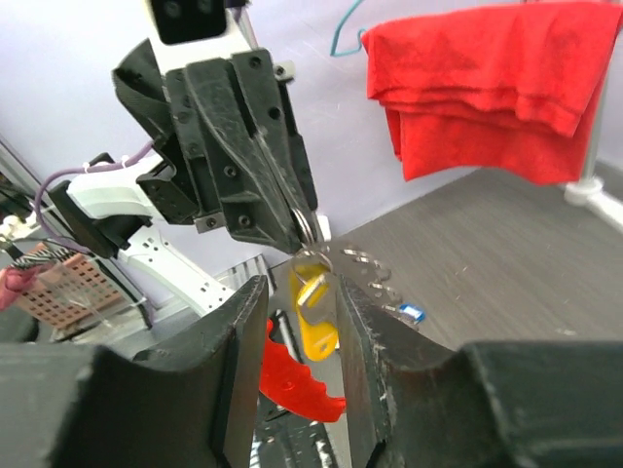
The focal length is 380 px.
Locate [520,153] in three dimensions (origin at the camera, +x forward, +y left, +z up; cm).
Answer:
(59.6, -33.7, 13.3)

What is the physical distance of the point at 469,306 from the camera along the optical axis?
63.0 cm

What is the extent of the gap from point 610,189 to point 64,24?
98.0cm

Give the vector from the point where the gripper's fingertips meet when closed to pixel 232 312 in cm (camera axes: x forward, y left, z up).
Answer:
(-4.6, 1.8, -0.2)

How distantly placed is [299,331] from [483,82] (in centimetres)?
50.4

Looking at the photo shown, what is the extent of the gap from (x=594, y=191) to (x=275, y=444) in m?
0.70

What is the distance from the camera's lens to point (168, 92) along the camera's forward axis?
0.688 feet

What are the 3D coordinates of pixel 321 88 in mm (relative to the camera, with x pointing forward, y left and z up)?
(753, -30, 296)

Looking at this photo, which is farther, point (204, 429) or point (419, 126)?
point (419, 126)

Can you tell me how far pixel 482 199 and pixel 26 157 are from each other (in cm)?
88.1

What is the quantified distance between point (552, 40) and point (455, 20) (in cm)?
12.4

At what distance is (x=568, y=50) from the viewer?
18.11 inches

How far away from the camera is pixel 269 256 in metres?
0.93

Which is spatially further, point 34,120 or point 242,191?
point 34,120

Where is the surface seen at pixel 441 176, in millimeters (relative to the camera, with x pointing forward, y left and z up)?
(887, -314, 143)

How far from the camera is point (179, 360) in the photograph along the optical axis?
69 mm

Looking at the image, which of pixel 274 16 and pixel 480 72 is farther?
pixel 274 16

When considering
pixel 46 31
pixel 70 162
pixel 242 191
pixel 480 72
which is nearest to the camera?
pixel 242 191

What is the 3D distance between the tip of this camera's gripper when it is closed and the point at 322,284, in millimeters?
31

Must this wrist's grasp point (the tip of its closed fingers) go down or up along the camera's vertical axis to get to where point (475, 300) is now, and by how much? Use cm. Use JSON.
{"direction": "down", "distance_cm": 8.6}

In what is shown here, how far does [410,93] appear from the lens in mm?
605

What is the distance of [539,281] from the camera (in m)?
0.62

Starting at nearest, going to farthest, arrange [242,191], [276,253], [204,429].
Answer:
[204,429] → [242,191] → [276,253]

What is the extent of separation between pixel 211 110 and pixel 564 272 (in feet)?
2.09

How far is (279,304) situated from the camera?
30.97 inches

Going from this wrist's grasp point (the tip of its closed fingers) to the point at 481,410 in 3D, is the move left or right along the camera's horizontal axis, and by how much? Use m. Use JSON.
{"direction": "right", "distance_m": 0.017}

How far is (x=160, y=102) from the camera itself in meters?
0.28
